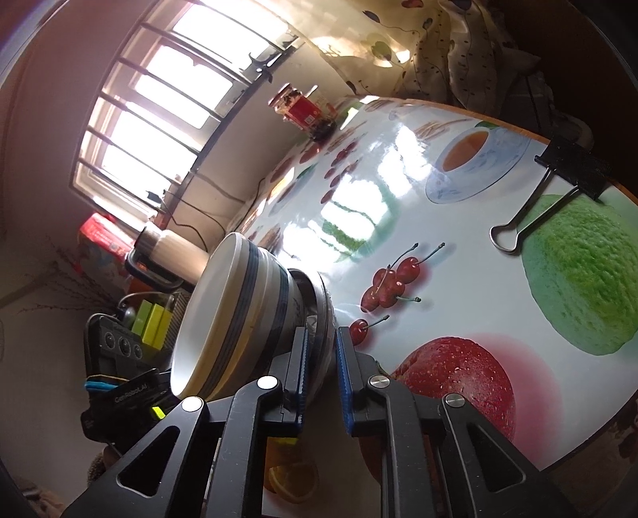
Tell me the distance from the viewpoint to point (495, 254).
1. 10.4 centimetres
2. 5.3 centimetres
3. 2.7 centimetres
1. 10.4 centimetres

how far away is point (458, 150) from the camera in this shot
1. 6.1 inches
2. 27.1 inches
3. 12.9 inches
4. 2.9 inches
1. 6.1 inches

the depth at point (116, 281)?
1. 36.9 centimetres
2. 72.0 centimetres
2. 72.0 centimetres

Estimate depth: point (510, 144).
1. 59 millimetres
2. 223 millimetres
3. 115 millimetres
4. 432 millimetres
3. 115 millimetres

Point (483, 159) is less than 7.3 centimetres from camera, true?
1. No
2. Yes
1. No

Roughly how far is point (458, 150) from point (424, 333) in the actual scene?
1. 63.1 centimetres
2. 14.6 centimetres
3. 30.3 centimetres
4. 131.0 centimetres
2. 14.6 centimetres

